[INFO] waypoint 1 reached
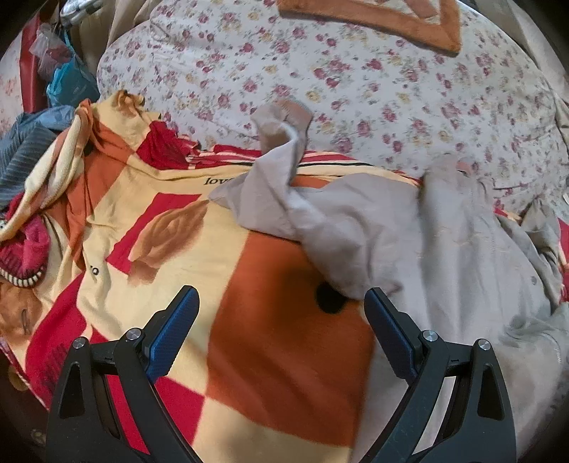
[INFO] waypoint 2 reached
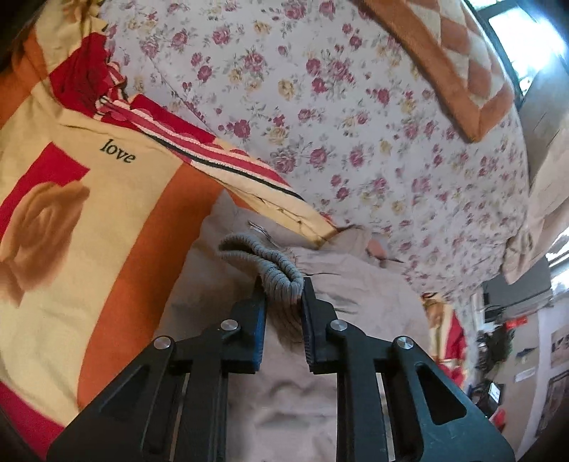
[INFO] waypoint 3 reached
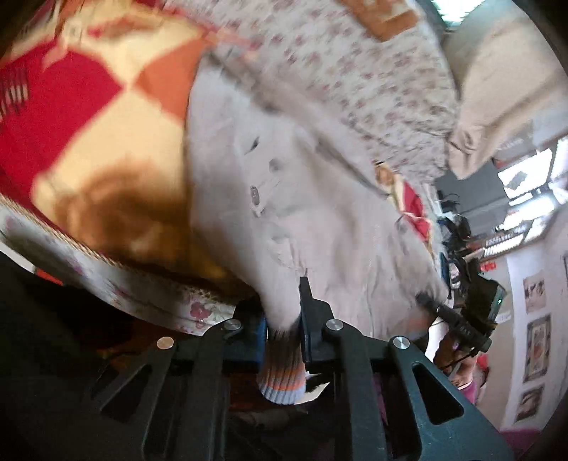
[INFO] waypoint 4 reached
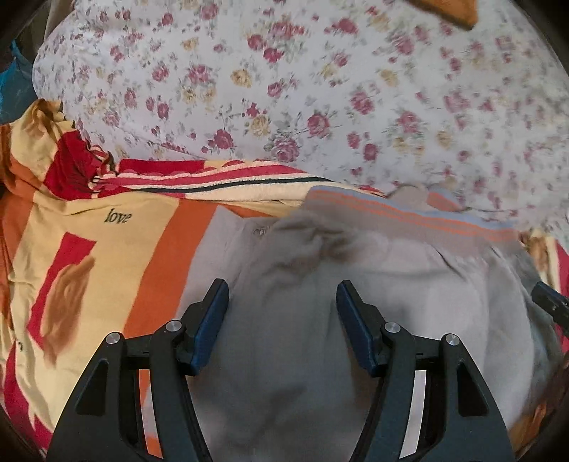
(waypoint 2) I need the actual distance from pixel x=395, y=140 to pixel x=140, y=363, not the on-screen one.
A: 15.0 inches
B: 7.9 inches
A
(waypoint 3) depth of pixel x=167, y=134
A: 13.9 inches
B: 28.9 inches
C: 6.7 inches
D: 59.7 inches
C
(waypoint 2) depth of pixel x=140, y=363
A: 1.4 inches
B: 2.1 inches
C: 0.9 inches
B
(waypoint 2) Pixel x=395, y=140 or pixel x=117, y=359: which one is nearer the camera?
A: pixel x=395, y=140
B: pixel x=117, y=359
B
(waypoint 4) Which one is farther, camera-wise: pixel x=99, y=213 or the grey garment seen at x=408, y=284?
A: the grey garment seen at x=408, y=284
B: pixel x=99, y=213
B
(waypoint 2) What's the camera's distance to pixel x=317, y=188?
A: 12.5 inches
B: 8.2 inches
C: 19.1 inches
A
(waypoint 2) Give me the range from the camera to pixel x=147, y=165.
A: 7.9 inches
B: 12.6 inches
A
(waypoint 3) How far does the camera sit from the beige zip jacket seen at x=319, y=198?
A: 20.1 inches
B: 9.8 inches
B
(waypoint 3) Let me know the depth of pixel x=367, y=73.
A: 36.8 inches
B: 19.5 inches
B
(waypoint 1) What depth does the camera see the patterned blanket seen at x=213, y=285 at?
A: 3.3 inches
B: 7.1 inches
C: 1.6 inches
B
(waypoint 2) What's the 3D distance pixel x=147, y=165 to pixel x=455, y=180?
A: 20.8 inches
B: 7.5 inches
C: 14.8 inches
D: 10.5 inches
A
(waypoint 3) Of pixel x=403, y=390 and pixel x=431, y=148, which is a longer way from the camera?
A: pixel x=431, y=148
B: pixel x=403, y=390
A
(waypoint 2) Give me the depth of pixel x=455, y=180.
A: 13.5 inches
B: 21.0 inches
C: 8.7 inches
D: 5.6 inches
A
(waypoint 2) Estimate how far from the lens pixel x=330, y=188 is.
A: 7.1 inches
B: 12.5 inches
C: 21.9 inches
B
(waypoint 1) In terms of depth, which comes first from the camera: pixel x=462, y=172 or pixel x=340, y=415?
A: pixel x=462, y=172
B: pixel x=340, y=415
B
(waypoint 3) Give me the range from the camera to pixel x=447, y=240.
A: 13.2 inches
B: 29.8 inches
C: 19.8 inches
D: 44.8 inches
B
